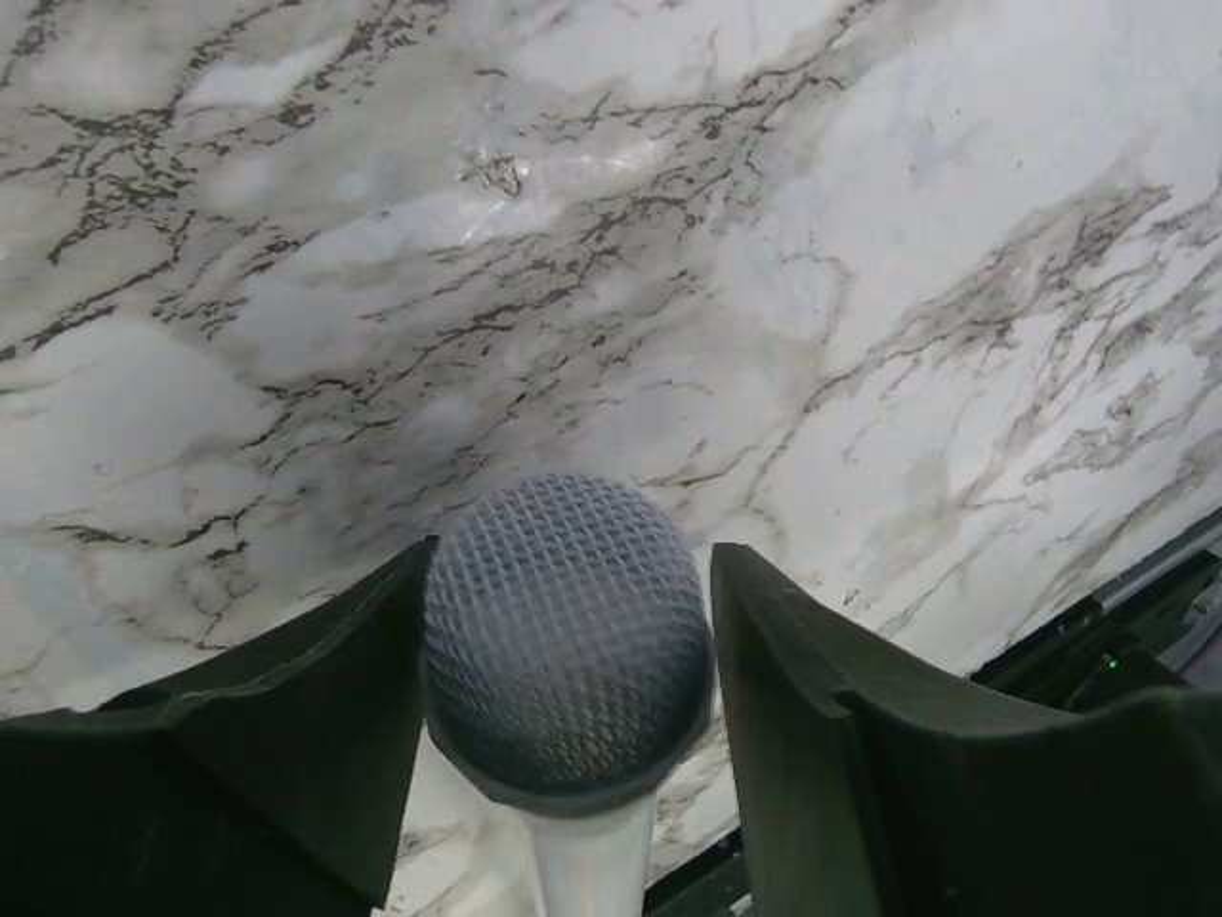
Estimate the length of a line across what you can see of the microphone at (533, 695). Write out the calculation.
Real size ≈ 4.9 cm
Endpoints: (426, 695), (711, 695)
Size in the image = 711 − 426 = 285 px
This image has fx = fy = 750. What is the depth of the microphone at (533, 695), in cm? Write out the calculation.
Distance from the camera = focal length × real size ÷ size in the image = 750 × 4.9 ÷ 285 = 12.9 cm
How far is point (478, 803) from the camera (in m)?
0.213
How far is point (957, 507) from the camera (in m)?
0.255
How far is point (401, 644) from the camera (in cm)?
11.6
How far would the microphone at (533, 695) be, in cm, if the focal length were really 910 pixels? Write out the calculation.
Distance from the camera = focal length × real size ÷ size in the image = 910 × 4.9 ÷ 285 = 15.6 cm
